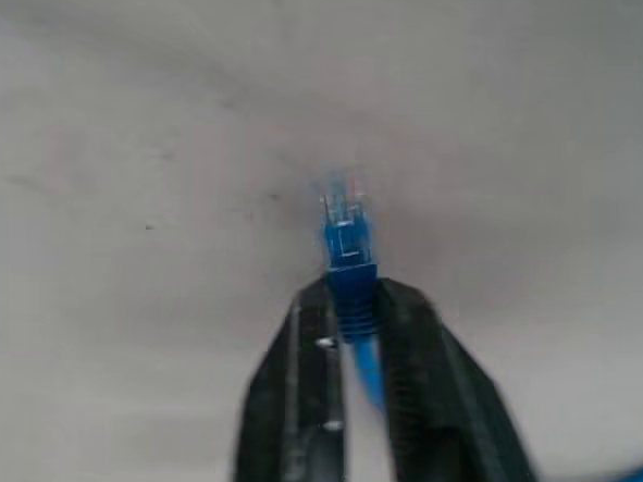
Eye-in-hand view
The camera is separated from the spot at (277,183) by 10 cm.
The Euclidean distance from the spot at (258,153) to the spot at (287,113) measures 1 cm.
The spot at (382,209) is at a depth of 10 cm.
